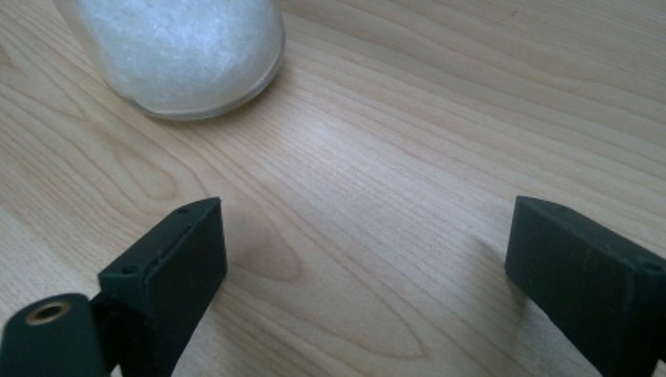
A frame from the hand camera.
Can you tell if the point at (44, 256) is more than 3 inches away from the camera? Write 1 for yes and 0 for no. 1
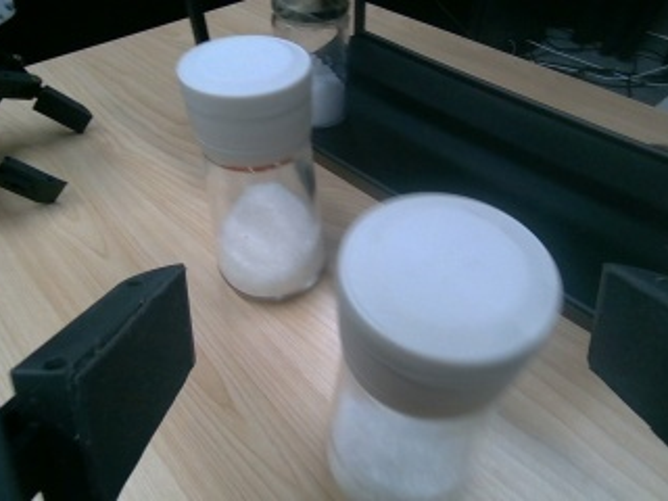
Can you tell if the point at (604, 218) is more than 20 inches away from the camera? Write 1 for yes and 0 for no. 0
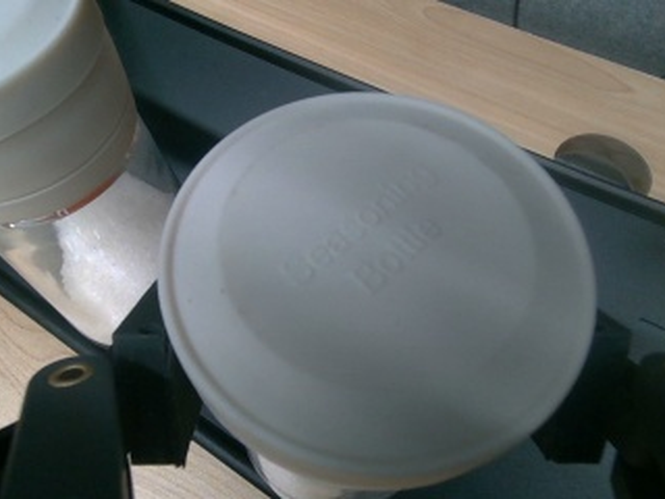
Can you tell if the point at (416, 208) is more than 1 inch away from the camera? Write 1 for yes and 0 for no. 1
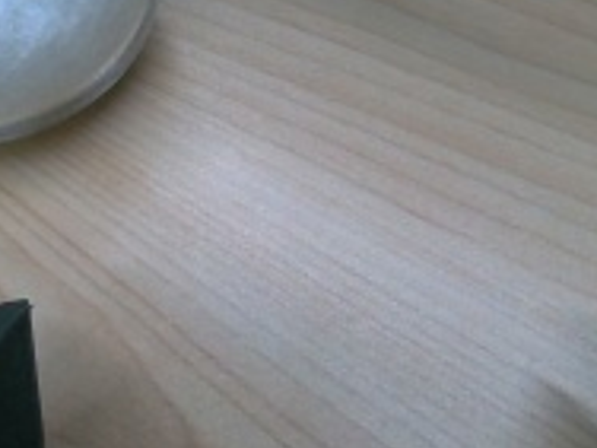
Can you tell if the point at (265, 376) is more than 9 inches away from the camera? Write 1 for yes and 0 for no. 0
